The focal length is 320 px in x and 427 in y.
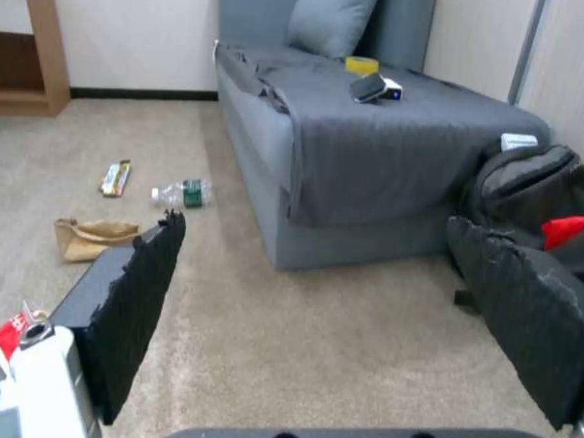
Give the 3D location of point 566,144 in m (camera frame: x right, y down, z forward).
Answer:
(0.725, -0.149, 0.837)

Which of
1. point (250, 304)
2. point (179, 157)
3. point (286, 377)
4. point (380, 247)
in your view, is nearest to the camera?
point (286, 377)

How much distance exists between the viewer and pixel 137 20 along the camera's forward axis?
174.2 centimetres

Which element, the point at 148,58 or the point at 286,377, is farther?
the point at 148,58

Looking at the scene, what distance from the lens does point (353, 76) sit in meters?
1.048

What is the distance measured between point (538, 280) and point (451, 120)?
75.5 cm

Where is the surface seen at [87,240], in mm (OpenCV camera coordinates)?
(-491, 39, 748)

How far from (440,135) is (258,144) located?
41.9 centimetres

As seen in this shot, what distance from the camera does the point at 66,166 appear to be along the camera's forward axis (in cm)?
112.0

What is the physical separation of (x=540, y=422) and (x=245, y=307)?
57.8 centimetres

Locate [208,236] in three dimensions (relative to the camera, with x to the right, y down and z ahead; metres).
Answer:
(-0.234, 0.036, 0.882)

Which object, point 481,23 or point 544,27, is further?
point 481,23

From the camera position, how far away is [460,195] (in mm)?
796

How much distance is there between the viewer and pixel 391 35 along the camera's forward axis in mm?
1312

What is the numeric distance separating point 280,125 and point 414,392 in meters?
0.461

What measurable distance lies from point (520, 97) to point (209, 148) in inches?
44.61

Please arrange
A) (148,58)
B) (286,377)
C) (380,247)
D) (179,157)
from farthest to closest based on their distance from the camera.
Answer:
(148,58) > (179,157) > (380,247) > (286,377)

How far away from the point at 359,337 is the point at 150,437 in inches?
16.19

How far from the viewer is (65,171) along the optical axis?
3.562ft

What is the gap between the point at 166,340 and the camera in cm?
60.4

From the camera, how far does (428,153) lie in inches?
28.29

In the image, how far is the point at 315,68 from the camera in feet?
3.561
